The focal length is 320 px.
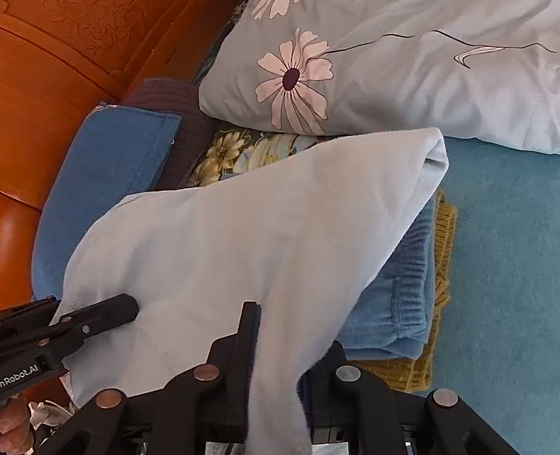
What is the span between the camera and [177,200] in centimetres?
21.1

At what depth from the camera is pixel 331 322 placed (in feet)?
0.311

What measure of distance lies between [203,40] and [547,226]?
762 millimetres

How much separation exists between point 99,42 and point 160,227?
0.518 meters

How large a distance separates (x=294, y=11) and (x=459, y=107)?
0.318 meters

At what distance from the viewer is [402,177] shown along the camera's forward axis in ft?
0.335

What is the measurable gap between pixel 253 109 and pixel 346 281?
38.1 cm

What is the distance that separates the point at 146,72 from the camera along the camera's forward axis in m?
0.572

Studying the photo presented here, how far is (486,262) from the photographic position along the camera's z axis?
247 mm

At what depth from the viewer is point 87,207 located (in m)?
0.410

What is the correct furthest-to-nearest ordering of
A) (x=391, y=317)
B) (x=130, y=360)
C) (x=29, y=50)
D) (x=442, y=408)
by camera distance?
(x=29, y=50) > (x=391, y=317) > (x=130, y=360) > (x=442, y=408)

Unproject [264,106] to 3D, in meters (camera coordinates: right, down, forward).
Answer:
(-0.021, -0.164, 0.410)

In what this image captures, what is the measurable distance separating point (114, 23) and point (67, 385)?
631mm

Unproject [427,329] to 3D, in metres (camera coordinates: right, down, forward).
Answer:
(0.108, 0.074, 0.207)

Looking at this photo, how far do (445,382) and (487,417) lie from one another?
0.183ft

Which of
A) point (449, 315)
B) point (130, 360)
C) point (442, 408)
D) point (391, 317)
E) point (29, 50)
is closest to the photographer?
point (442, 408)

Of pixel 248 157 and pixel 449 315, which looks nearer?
pixel 449 315

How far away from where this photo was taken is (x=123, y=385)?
0.169 meters

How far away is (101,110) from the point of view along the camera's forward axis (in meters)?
0.470

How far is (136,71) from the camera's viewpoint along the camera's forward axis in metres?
0.553

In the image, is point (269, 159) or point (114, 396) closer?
point (114, 396)

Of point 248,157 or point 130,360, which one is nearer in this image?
point 130,360

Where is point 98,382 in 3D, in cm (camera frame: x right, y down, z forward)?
(-11.9, 10.3, 16.8)
